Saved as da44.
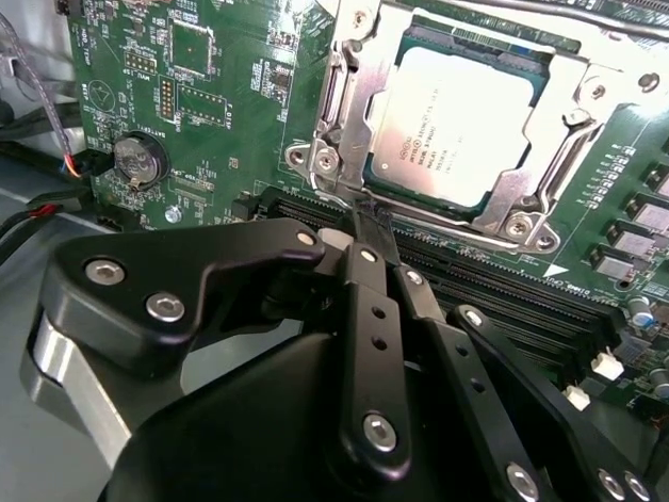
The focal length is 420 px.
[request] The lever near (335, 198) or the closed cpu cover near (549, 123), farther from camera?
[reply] The lever.
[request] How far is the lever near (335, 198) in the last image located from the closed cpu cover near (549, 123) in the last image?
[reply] 7.4 centimeters.
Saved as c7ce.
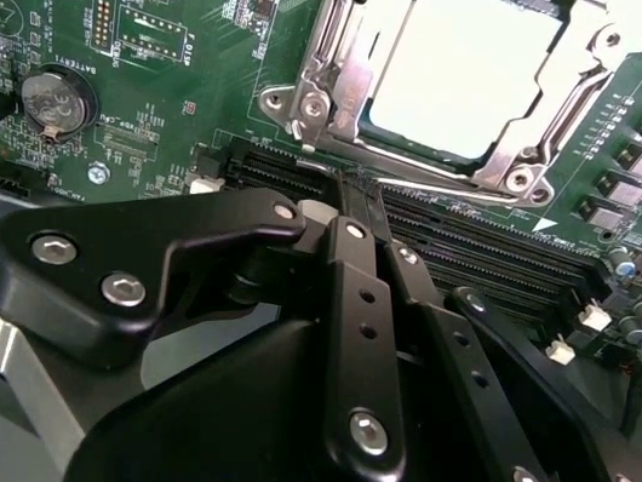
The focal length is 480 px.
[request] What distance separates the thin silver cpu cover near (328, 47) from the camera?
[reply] 13.3 centimeters.
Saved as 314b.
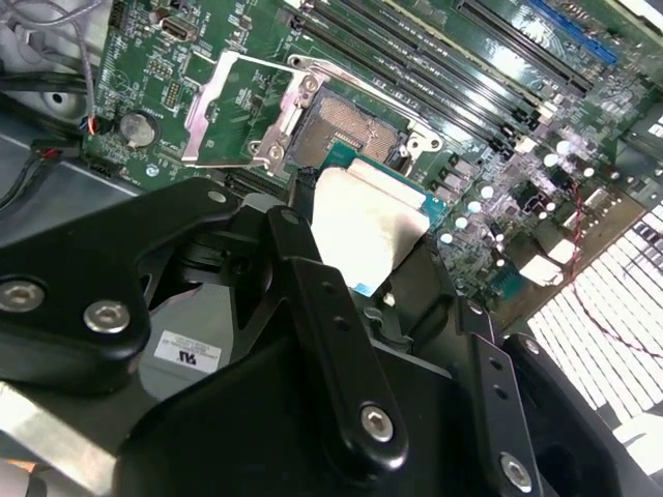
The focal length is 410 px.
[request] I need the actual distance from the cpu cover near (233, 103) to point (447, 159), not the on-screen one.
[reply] 13.3 centimeters.
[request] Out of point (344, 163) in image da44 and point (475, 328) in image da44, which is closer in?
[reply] Point (475, 328) in image da44.
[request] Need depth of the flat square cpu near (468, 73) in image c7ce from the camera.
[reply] 13.3 centimeters.
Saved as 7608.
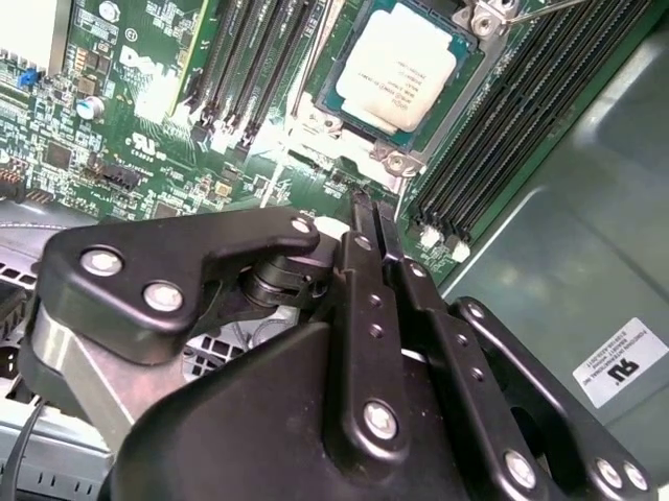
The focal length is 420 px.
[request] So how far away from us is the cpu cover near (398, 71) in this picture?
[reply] 18.1 centimeters.
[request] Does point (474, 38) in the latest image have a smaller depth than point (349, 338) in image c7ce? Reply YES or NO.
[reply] NO.
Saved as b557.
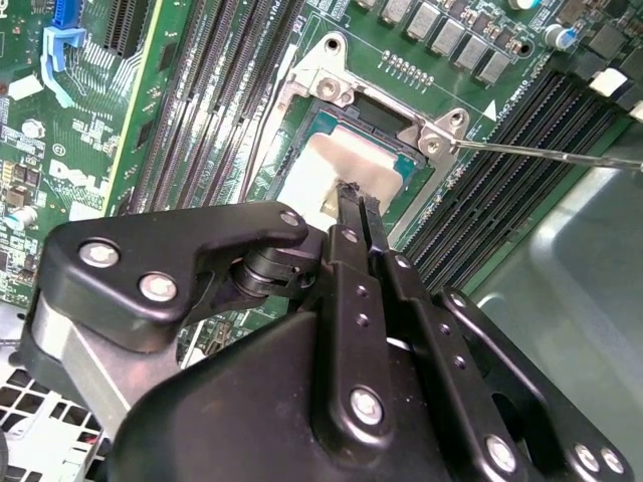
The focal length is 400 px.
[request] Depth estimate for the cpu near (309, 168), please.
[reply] 16.0 centimeters.
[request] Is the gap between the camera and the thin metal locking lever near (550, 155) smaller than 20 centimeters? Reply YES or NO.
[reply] YES.
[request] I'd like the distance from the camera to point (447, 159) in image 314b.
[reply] 25.4 centimeters.
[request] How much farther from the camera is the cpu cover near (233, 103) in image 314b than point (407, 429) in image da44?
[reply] 17.1 centimeters.
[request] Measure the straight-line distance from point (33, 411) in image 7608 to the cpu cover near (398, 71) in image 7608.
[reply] 23.4 centimeters.
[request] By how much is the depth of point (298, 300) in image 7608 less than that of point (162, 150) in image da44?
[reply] 5.7 centimeters.
